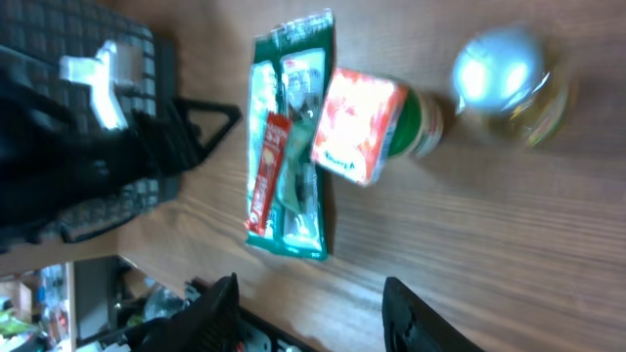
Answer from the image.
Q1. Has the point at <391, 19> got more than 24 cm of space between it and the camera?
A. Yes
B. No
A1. A

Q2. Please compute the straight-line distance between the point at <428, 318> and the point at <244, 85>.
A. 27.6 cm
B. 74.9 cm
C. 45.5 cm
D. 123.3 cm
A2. C

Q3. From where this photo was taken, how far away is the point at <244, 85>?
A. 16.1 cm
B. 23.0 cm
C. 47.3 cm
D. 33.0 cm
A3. C

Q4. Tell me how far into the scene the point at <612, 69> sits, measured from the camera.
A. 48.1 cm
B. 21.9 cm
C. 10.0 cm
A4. B

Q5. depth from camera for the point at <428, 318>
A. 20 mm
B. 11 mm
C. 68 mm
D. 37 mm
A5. C

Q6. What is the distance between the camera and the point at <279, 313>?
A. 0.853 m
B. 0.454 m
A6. B

